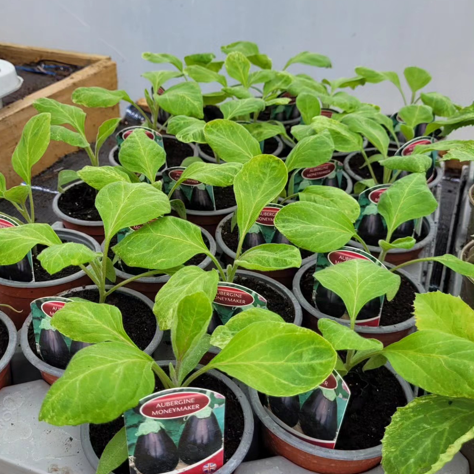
the green leaf near (276,359) camera distance (inches): 14.8
the aubergine seedling near (137,372) length estimate (inches): 5.7
